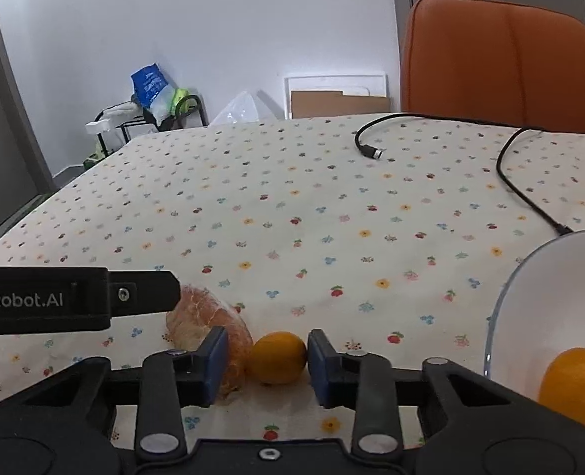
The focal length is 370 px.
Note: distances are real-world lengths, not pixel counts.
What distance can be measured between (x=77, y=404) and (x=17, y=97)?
2846mm

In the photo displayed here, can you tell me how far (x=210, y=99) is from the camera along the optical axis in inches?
70.71

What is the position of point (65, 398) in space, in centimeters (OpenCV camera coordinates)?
(-5.2, 3.7, 6.9)

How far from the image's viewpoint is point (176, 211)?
1.016ft

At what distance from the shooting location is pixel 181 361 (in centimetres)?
9.2

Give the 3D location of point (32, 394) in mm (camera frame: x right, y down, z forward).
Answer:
(-57, 35, 63)

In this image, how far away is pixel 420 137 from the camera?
14.38 inches

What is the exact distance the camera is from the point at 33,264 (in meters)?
0.28

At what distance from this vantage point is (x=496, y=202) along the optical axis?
256 millimetres

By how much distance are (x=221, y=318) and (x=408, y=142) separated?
27.5 centimetres

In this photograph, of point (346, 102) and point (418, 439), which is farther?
point (346, 102)

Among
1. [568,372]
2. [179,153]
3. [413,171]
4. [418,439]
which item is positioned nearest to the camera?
[568,372]

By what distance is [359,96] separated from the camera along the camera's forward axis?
149.7cm

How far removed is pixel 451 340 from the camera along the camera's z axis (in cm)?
16.8

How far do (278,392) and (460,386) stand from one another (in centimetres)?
10.1

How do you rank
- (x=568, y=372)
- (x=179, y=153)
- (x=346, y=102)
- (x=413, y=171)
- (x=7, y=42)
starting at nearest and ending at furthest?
(x=568, y=372) → (x=413, y=171) → (x=179, y=153) → (x=346, y=102) → (x=7, y=42)

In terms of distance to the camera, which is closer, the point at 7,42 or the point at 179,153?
the point at 179,153

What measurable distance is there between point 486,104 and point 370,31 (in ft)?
3.74

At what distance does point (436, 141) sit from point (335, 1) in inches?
52.51

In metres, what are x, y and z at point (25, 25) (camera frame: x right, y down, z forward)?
(-1.774, -1.467, 1.733)

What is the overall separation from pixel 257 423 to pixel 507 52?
0.60m

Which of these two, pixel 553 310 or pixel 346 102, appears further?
pixel 346 102

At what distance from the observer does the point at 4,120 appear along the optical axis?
195.8 centimetres
